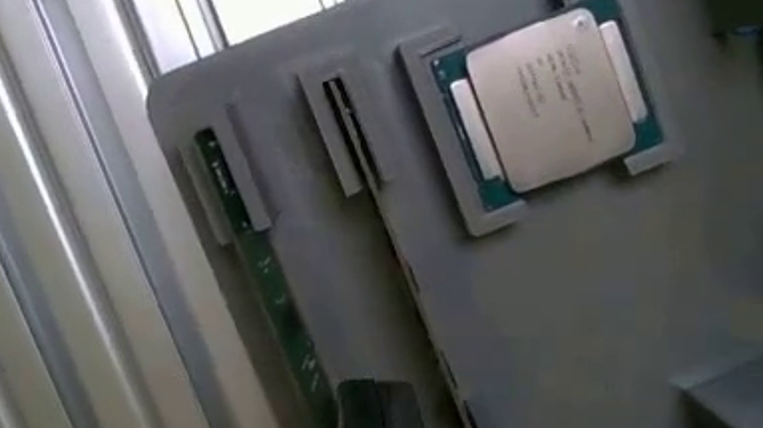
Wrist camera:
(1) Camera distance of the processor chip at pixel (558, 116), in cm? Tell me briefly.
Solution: 21.6 cm.
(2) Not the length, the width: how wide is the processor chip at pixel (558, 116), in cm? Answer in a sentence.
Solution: It's about 3.8 cm across.
